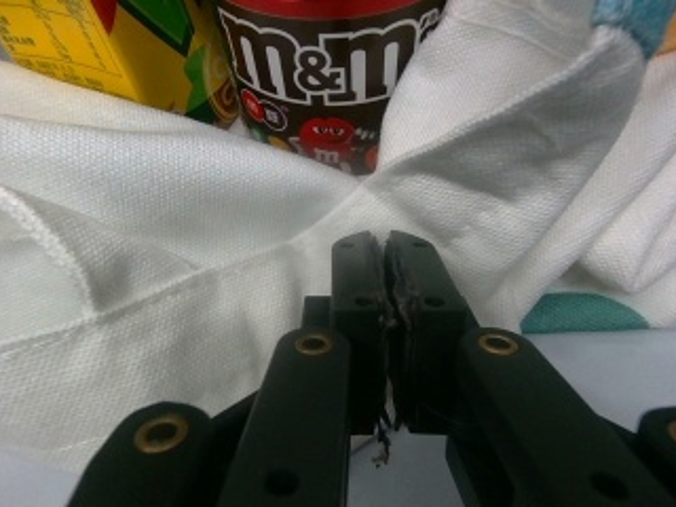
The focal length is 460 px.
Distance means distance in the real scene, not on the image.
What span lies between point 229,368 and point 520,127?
0.246ft

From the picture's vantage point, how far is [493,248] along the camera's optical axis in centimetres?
10.1

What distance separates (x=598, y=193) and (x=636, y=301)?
0.115ft

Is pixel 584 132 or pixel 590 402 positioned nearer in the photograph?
pixel 584 132

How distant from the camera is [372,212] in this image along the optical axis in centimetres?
9.4

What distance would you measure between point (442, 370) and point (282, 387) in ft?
0.092

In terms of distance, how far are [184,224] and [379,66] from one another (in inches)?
2.27

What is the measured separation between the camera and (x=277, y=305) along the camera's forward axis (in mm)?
104

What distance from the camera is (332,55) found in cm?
10.4

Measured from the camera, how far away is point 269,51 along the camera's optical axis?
106 millimetres

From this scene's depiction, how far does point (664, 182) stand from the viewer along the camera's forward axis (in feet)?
0.335

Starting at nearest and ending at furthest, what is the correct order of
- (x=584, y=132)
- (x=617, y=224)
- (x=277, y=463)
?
(x=277, y=463) < (x=584, y=132) < (x=617, y=224)

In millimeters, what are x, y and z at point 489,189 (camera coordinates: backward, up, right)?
(-95, 13, 31)

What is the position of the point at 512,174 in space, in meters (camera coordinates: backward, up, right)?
(-0.090, 0.015, 0.034)

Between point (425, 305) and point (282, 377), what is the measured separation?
0.084 ft

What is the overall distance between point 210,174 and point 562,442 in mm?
81

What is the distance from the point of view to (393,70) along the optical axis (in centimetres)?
10.8

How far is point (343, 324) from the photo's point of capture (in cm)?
7.5

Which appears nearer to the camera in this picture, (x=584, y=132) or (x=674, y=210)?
(x=584, y=132)

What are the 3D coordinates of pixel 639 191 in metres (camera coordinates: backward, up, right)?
(-0.100, 0.014, 0.065)

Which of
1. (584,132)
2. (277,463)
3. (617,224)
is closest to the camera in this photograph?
(277,463)

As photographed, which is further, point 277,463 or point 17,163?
point 17,163

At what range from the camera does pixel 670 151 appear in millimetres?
99
